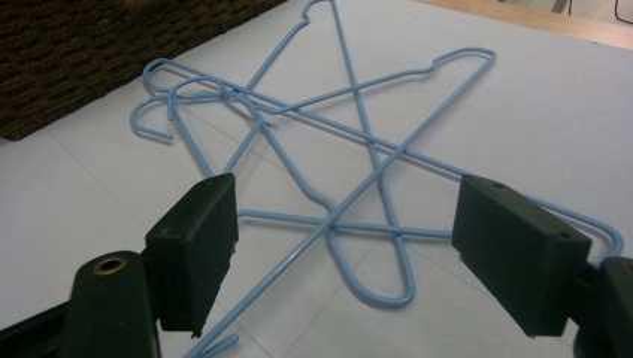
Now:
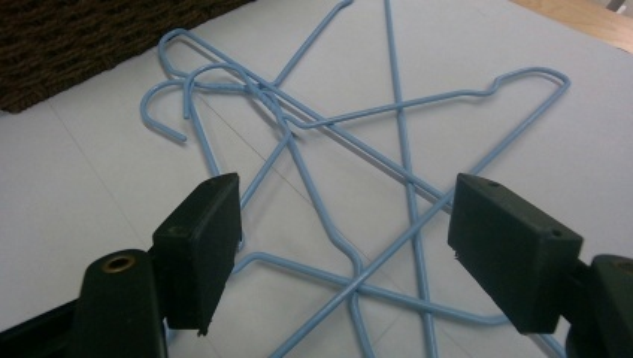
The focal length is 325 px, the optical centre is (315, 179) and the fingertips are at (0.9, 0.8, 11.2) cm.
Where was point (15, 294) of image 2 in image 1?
[22, 281]
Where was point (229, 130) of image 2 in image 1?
[210, 127]
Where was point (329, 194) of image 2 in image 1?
[301, 162]
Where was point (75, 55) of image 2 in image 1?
[70, 86]
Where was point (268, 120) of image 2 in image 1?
[243, 116]
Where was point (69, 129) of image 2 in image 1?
[66, 145]
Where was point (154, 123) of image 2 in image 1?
[143, 129]
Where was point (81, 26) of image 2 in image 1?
[74, 59]
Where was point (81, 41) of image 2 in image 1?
[75, 72]
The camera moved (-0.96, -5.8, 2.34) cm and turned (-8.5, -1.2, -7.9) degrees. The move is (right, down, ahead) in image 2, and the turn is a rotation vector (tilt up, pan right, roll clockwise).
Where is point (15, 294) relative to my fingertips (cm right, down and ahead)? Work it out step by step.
In image 1: (22, 281)
Lens distortion: small
Corrected for the turn = (22, 281) rotated by (8.5, 1.2, 7.9) degrees = (34, 190)
Parallax in y = 190 − 294 = -104 px
Pixels from centre = 190 − 179 = 11 px
Depth = (focal length × move down − pixels from centre × move ahead) / parallax = (325 × (-5.8) − 11 × 2.34) / (-104) = (-1885 − 25.74) / (-104) = -1910.74 / (-104) = 18.4 cm
Right of the camera = (x − centre x) × depth / focal length = (15 − 315) × 18.4 / 325 = -17.0 cm
Down from the camera = (y − centre y) × depth / focal length = (294 − 179) × 18.4 / 325 = 6.5 cm
From the fingertips = (right, down, depth) − fingertips = (-17.0, 6.5, 18.4) − (0.9, 0.8, 11.2) = (-17.9, 5.7, 7.2) cm
Is that point where the fingertips would close? no
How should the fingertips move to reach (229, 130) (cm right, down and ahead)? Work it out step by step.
In image 1: (210, 127)
Lens distortion: small
Corrected for the turn = (210, 127) rotated by (8.5, 1.2, 7.9) degrees = (225, 62)
Parallax in y = 62 − 130 = -68 px
Pixels from centre = 62 − 179 = -117 px
Depth = (focal length × move down − pixels from centre × move ahead) / parallax = (325 × (-5.8) − (-117) × 2.34) / (-68) = (-1885 − (-273.78)) / (-68) = -1611.22 / (-68) = 23.7 cm
Right of the camera = (x − centre x) × depth / focal length = (229 − 315) × 23.7 / 325 = -6.3 cm
Down from the camera = (y − centre y) × depth / focal length = (130 − 179) × 23.7 / 325 = -3.6 cm
From the fingertips = (right, down, depth) − fingertips = (-6.3, -3.6, 23.7) − (0.9, 0.8, 11.2) = (-7.2, -4.4, 12.5) cm
Is that point where the fingertips would close? no
